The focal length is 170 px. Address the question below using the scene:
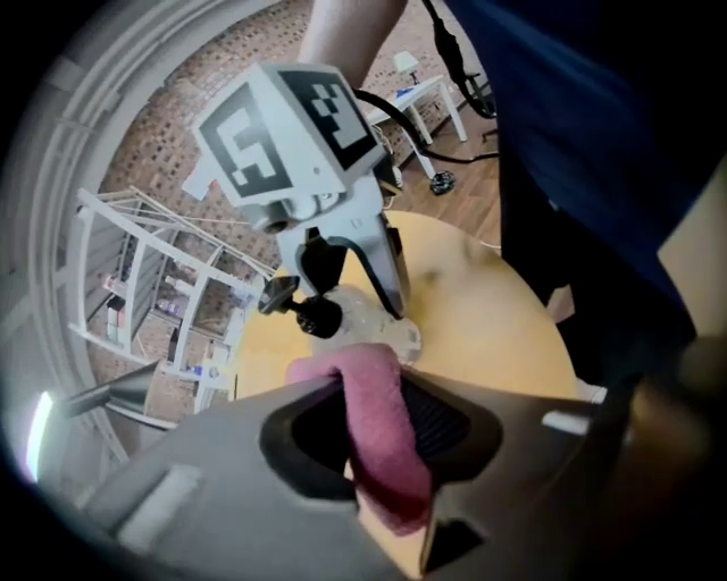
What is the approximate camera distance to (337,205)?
9.7 centimetres

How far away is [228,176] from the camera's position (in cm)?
6.3

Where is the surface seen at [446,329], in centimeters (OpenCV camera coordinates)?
(8.9, 4.9, 18.7)

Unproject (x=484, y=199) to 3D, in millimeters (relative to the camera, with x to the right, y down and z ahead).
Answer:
(816, -640, 1015)

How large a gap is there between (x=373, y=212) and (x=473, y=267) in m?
0.163

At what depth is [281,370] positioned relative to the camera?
34.6 cm

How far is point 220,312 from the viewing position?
52.23 inches

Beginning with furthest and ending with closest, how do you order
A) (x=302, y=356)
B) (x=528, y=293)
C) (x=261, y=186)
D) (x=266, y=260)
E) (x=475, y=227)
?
1. (x=266, y=260)
2. (x=475, y=227)
3. (x=302, y=356)
4. (x=528, y=293)
5. (x=261, y=186)

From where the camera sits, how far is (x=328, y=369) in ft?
0.307

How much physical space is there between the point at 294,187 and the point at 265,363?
0.412 m

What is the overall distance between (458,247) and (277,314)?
49.2 cm

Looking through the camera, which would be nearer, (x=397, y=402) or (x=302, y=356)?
(x=397, y=402)

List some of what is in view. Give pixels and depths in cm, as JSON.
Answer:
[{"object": "pink cloth", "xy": [382, 436], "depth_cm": 6.0}]

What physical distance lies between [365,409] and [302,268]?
0.396 ft

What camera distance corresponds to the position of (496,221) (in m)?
0.909

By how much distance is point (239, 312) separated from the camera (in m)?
1.104

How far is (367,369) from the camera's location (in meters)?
0.084

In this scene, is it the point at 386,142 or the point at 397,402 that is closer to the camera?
the point at 397,402
